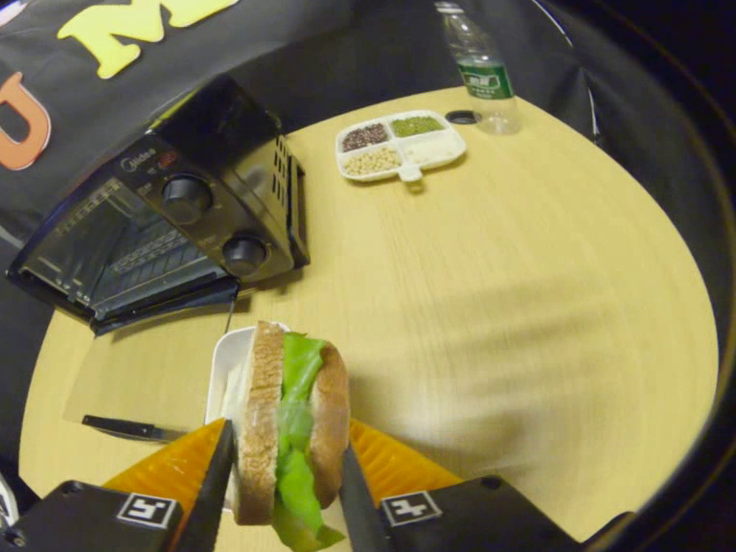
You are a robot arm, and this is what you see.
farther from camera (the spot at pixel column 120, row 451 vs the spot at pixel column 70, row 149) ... the spot at pixel column 70, row 149
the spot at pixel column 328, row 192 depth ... 345 mm
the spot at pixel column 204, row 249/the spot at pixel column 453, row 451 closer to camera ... the spot at pixel column 453, row 451
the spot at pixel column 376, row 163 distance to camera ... 326 mm
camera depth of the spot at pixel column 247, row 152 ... 241 mm
